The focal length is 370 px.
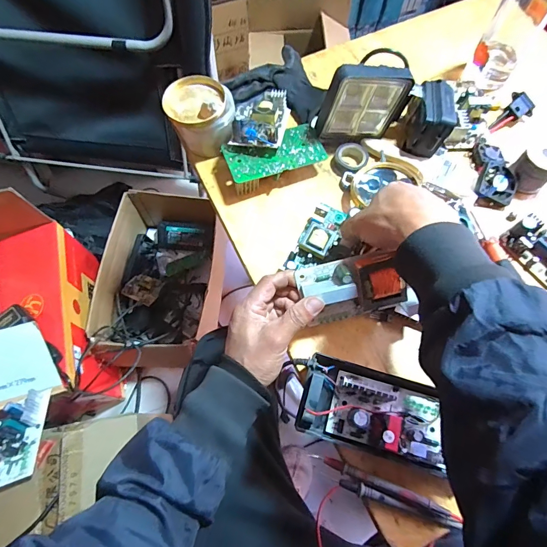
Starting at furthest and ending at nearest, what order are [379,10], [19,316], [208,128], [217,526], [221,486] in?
1. [379,10]
2. [19,316]
3. [208,128]
4. [217,526]
5. [221,486]

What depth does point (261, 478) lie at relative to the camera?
49.4 centimetres

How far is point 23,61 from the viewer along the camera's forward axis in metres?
0.792

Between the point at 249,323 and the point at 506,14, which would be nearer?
the point at 249,323

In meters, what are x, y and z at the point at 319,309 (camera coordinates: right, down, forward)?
(0.047, 0.037, 0.381)

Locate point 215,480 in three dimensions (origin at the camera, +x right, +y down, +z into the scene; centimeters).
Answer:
(-5.3, 18.9, 33.4)

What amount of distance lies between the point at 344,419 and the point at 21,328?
601 mm

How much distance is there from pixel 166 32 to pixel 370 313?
0.619 meters

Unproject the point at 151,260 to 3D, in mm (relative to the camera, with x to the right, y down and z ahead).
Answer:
(-343, -36, 1032)

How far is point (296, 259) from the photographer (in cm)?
47.3

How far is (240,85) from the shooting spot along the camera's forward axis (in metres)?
0.574

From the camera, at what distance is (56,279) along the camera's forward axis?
0.778m

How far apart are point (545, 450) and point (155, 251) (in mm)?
992

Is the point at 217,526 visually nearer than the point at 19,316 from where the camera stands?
Yes

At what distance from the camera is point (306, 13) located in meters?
1.039

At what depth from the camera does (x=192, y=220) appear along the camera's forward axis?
104.5 cm

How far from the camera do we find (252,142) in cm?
49.3

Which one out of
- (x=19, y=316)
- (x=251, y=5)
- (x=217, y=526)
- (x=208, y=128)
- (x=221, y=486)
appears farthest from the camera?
(x=251, y=5)

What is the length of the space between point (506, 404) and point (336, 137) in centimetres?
43.9

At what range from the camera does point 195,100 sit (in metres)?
0.510

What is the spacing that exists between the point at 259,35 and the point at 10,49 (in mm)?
637

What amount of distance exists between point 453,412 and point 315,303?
0.166m

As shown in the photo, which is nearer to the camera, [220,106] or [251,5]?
[220,106]
